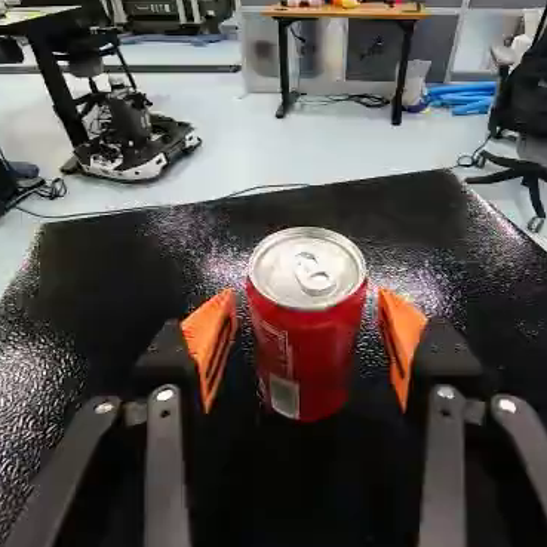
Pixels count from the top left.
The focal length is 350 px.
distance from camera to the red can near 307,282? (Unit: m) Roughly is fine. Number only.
0.15
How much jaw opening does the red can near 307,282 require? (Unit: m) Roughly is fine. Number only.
0.05
